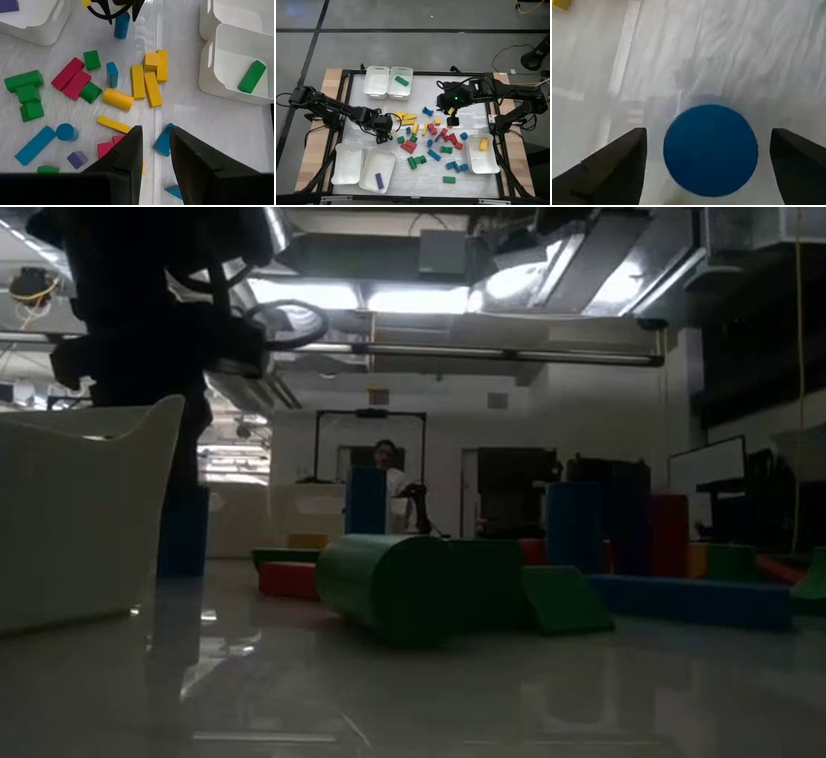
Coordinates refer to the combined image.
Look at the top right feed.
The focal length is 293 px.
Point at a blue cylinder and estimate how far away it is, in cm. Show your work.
Position in the image: (711, 150)
Edge pixels: (663, 150), (757, 150)
Apparent size = 757 - 663 = 94 px
Real size ≈ 2.9 cm
Depth = focal length · real size / apparent size = 293 · 2.9 / 94 = 9.0 cm
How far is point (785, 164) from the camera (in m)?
0.091
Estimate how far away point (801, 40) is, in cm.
14.6
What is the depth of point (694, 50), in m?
0.151
